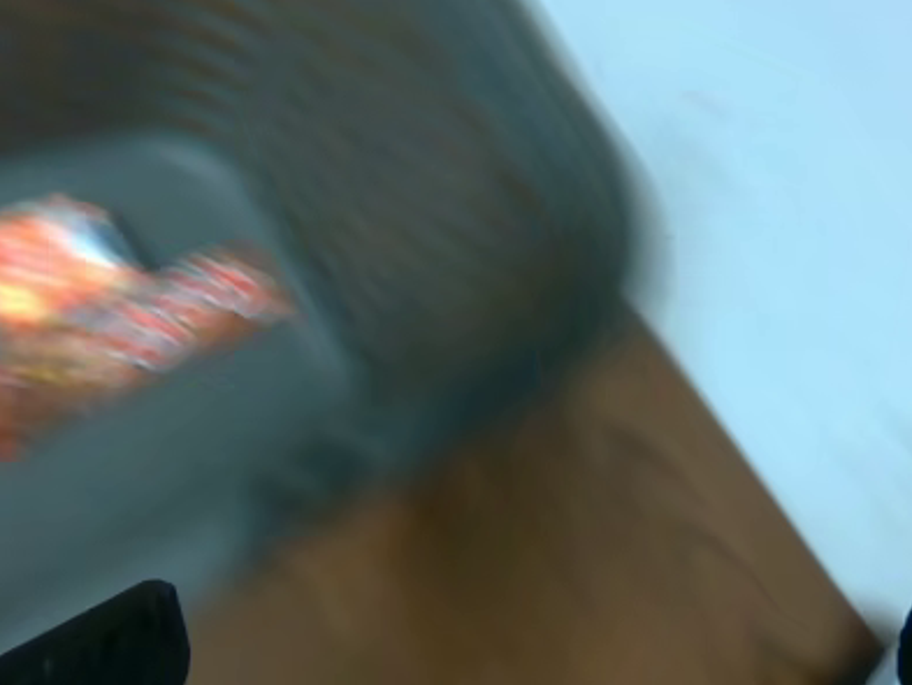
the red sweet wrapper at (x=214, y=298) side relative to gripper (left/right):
Left
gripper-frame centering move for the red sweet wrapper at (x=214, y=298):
18.8 cm to the left, 8.8 cm down
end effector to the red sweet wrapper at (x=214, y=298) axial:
33.8 cm
